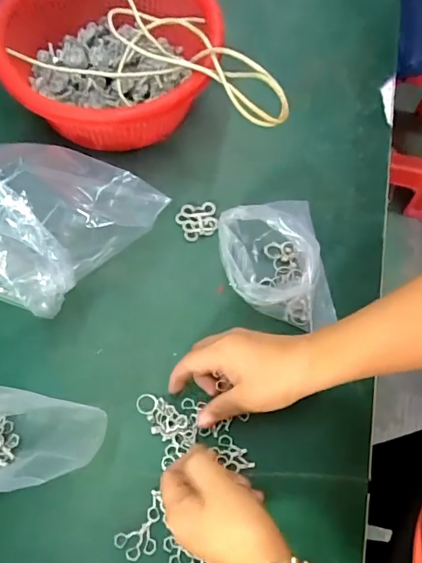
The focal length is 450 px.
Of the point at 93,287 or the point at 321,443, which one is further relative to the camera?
the point at 93,287

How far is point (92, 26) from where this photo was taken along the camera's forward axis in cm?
53.9

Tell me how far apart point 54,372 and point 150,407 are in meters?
0.098

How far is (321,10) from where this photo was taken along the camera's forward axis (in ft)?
1.986

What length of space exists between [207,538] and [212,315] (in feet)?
0.708

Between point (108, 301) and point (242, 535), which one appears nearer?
point (242, 535)

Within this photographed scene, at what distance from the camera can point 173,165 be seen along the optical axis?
519 mm

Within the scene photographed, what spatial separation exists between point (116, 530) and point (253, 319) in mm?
230

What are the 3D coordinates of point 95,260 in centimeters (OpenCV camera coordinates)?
(-11.1, -1.8, 43.5)

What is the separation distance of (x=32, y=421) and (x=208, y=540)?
0.198 meters

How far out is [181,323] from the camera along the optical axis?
441 mm

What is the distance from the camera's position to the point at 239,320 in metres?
0.447

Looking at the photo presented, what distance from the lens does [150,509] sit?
0.360 meters

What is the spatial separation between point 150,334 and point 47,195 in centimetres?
15.3

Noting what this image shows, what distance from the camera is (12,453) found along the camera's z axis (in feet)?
1.205

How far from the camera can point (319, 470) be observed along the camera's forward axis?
388mm

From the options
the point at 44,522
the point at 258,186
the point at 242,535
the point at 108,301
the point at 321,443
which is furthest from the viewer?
the point at 258,186

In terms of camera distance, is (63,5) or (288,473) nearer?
(288,473)

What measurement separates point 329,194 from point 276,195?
0.057 meters

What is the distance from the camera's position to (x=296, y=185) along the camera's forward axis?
517 millimetres

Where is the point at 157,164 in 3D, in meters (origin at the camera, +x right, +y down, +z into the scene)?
(-0.060, -0.125, 0.515)

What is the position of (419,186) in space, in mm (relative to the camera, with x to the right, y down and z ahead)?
(544, -239, 1260)

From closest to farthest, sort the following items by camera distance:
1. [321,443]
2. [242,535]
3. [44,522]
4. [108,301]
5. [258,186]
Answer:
[242,535] < [44,522] < [321,443] < [108,301] < [258,186]
